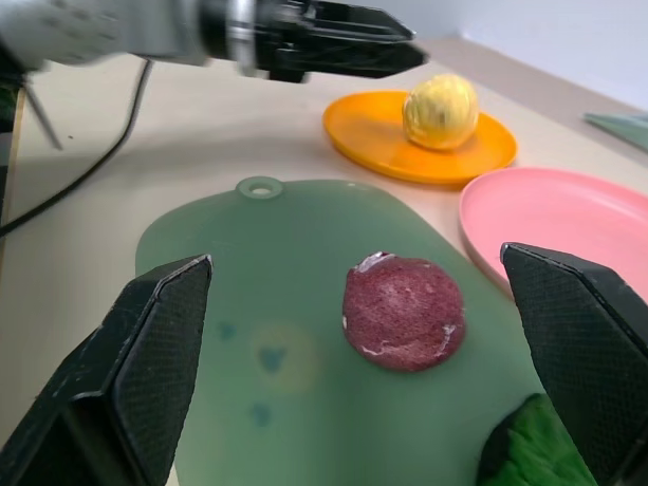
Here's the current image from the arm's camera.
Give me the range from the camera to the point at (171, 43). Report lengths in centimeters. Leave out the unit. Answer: 25.5
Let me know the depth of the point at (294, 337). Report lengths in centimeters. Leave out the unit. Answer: 23.2
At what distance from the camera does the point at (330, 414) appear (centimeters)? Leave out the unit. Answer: 20.0
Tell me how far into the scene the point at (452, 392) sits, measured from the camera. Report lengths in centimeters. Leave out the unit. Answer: 21.7
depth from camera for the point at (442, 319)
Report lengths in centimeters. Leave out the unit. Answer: 19.9
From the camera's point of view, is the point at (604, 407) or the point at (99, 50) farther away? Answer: point at (99, 50)
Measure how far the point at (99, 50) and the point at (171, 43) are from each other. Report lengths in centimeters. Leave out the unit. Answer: 4.4
